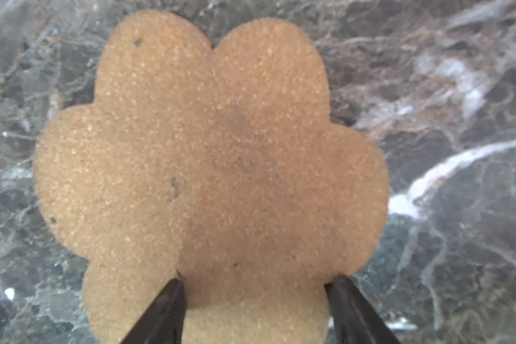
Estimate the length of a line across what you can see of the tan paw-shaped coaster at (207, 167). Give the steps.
Physical size ≈ 11.9 cm
Edge pixels: (33, 168), (386, 215)
Size in the image = √((386 - 33)² + (215 - 168)²) = 356 px
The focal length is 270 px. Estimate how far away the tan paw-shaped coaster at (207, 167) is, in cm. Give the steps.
Depth = focal length × physical size / size in the image = 270 × 11.9 / 356 = 9.0 cm
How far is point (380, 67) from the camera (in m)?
0.087
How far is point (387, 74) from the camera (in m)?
0.087
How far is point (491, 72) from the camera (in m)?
0.085
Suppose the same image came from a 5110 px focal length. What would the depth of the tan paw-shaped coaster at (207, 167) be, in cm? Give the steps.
Depth = focal length × physical size / size in the image = 5110 × 11.9 / 356 = 170.8 cm
